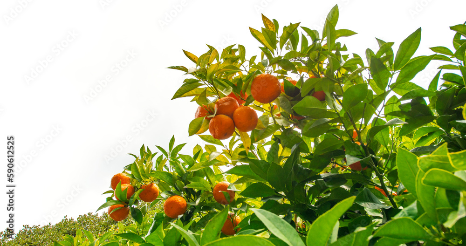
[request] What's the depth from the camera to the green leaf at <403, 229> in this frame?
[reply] 0.38 m.
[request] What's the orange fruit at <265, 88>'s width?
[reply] 0.08 m.
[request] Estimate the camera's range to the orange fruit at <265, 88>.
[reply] 0.78 m.
